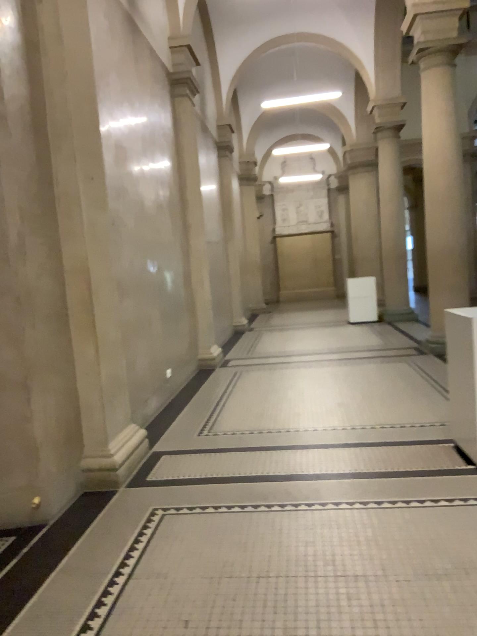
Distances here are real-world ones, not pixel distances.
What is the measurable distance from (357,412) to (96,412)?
2333mm

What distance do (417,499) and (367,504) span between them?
291mm

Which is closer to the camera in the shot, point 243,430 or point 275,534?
point 275,534

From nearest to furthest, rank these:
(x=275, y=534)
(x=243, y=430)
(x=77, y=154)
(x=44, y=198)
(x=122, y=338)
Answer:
(x=275, y=534)
(x=44, y=198)
(x=77, y=154)
(x=122, y=338)
(x=243, y=430)

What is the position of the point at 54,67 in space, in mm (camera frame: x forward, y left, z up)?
(3604, 1245, 1678)

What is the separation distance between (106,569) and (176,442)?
189cm

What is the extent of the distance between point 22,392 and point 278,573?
1.79 metres

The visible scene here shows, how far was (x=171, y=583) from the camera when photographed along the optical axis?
2467 millimetres

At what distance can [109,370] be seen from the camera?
3896 millimetres

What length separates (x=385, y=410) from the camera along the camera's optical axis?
4809 millimetres

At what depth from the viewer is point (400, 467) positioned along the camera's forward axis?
3.58m

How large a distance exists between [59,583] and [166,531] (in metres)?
0.62

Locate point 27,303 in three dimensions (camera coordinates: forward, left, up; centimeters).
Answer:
(317, 126, 8)

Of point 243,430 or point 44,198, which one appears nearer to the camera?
point 44,198

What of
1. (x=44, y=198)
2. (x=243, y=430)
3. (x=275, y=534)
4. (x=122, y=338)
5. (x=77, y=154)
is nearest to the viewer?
(x=275, y=534)

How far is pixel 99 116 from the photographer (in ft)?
13.4

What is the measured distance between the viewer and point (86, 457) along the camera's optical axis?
3701mm

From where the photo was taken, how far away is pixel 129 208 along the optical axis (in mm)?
4887

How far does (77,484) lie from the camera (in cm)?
362

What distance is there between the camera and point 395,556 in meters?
2.53

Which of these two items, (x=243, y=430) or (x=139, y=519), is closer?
(x=139, y=519)

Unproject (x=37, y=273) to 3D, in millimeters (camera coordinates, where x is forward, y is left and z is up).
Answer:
(3279, 1239, 263)

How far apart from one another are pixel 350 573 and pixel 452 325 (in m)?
2.04
